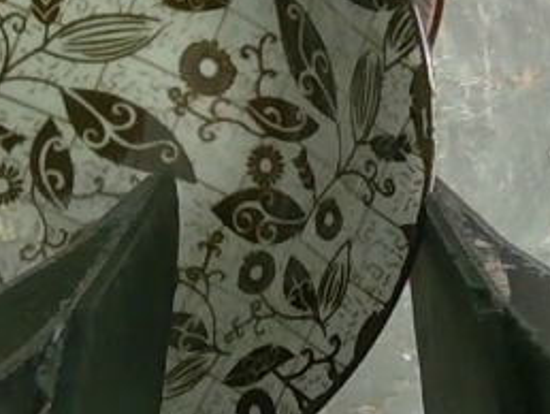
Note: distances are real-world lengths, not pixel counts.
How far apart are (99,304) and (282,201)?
67mm

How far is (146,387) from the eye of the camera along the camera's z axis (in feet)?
0.39

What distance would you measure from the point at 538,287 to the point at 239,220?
7.5cm

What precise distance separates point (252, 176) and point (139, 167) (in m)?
0.02

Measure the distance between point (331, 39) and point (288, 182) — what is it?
29mm

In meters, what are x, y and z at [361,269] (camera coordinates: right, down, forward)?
(0.015, 0.010, 0.143)

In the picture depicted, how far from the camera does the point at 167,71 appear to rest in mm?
162

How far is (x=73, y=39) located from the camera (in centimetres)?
16.3

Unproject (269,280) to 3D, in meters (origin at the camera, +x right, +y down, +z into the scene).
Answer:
(-0.001, 0.013, 0.155)

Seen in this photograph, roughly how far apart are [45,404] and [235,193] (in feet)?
0.29

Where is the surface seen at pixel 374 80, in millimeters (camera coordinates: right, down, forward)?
(17, -21, 137)

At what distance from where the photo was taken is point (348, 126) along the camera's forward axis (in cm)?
14.5

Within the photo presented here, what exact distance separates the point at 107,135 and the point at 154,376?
5.8 centimetres

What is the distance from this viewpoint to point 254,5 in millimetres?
153

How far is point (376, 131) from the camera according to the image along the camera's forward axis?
13.9cm

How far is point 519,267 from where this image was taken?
10.2cm

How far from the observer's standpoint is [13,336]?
85 millimetres

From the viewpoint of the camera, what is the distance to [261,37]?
0.506ft
